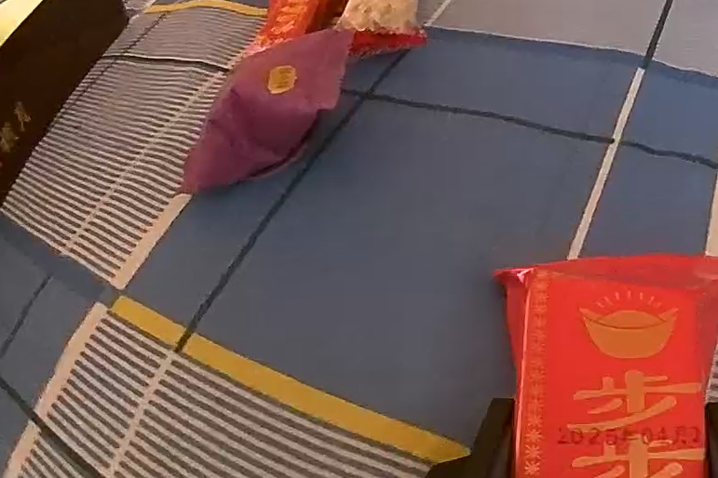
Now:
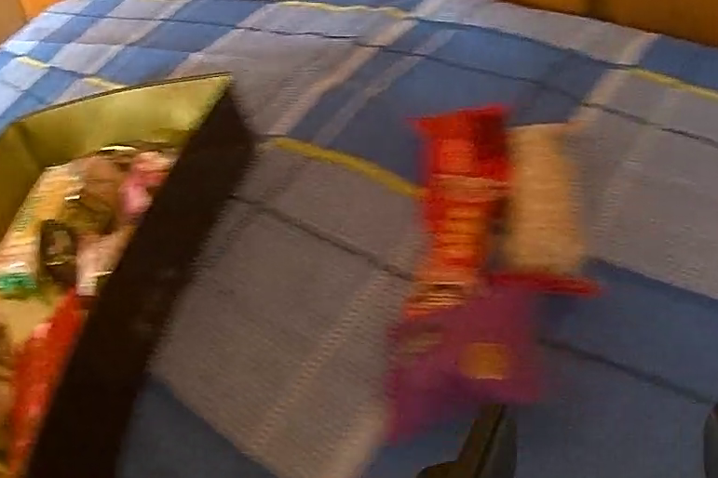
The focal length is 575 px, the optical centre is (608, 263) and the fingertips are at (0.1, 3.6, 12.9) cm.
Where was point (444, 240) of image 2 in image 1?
[273, 25]
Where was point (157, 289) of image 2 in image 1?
[11, 129]
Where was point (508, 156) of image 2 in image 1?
out of view
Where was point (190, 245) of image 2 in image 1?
[51, 99]
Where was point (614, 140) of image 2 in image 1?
out of view
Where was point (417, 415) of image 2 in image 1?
[212, 167]
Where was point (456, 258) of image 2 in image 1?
[281, 34]
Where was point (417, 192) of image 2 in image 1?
[264, 11]
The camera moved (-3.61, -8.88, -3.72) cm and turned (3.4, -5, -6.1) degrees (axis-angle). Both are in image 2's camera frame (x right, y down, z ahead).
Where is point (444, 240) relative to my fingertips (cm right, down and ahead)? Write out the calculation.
Same point in image 1: (273, 25)
Lens distortion: too large to triangulate
Depth ≈ 24.3 cm
Right of the camera ≈ -7.1 cm
Down from the camera ≈ -1.0 cm
From the fingertips = (right, down, depth) − fingertips = (-7.1, -1.0, 24.3) − (0.1, 3.6, 12.9) = (-7.2, -4.6, 11.4) cm
Between the fingers? no
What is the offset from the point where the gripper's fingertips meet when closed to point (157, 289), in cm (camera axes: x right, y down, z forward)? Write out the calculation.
Same point in image 1: (11, 129)
Lens distortion: too large to triangulate
Depth ≈ 20.2 cm
Right of the camera ≈ -20.6 cm
Down from the camera ≈ 1.2 cm
From the fingertips = (right, down, depth) − fingertips = (-20.6, 1.2, 20.2) − (0.1, 3.6, 12.9) = (-20.7, -2.4, 7.3) cm
Between the fingers? no
